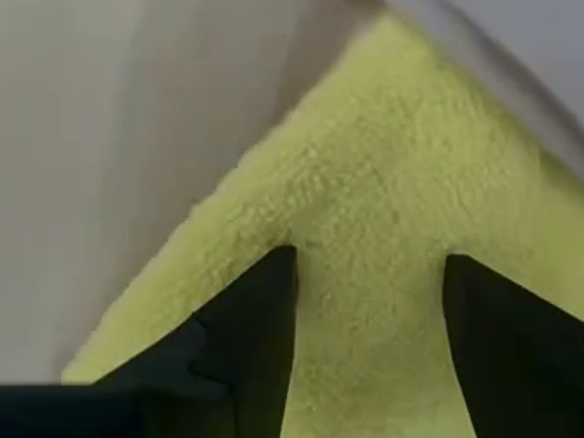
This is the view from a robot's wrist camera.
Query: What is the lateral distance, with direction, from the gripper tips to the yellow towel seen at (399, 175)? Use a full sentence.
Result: Measured left/right from the fingertips, the yellow towel seen at (399, 175) sits 0.5 cm right.
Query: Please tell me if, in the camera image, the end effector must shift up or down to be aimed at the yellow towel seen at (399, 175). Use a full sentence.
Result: As shown by the wrist cam, the gripper reaches the yellow towel seen at (399, 175) in aim by moving up.
